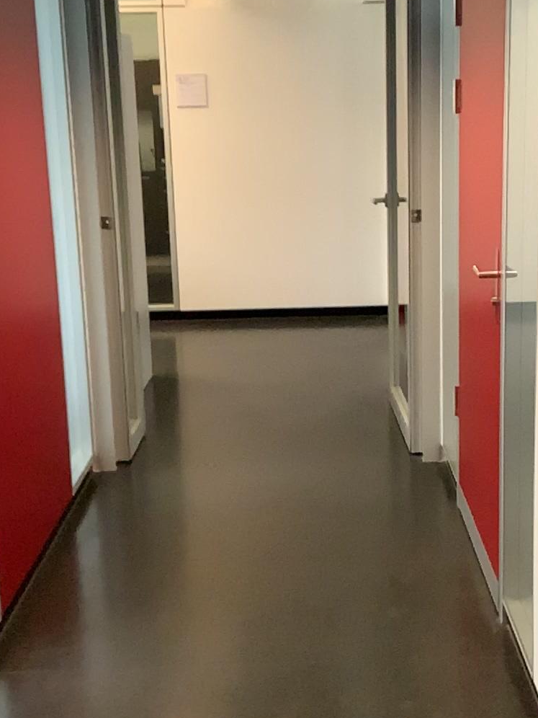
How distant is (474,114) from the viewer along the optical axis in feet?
12.5

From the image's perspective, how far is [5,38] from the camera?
370 cm

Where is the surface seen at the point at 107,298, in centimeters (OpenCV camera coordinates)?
(-69, -26, 495)

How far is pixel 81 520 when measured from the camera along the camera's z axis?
14.7ft

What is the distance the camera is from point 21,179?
381 centimetres

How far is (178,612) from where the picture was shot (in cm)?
360

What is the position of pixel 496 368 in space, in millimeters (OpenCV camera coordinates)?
(672, 29, 3361)

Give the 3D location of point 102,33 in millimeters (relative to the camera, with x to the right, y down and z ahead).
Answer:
(-689, -1350, 4777)

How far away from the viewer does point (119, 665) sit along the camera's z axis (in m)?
3.28

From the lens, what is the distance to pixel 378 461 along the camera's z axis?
16.0 ft

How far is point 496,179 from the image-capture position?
3354 mm

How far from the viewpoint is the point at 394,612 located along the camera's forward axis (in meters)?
3.55
